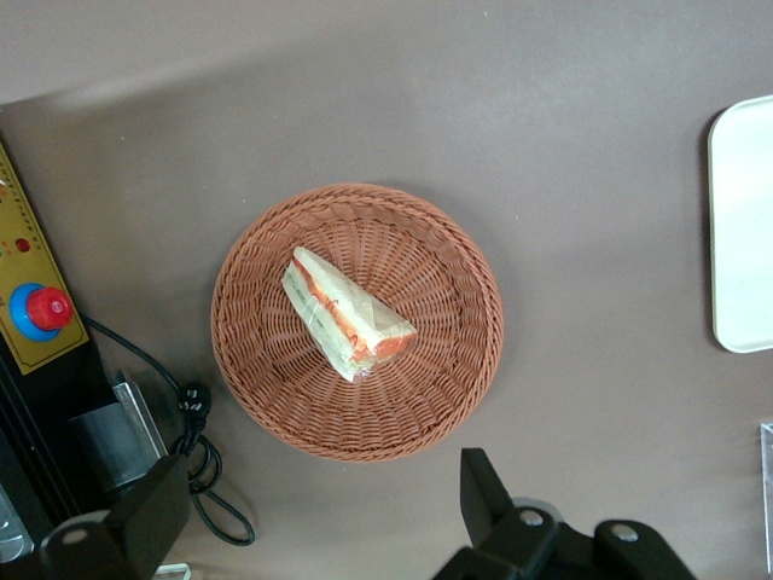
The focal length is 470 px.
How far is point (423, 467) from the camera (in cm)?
55.0
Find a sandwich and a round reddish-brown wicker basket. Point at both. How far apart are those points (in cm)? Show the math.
Sandwich: at (344, 312), depth ≈ 43.5 cm
Round reddish-brown wicker basket: at (447, 364), depth ≈ 49.8 cm
Gap across the image ≈ 11.8 cm
Depth gap = 49.8 − 43.5 = 6.3 cm
Total distance = √(gap across the image² + depth gap²) = √(11.8² + 6.3²) = 13.4 cm
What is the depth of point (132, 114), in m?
0.477
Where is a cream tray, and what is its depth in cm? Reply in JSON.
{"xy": [743, 231], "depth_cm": 49.1}
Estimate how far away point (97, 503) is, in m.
0.456
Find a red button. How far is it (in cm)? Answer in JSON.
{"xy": [36, 312], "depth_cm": 43.2}
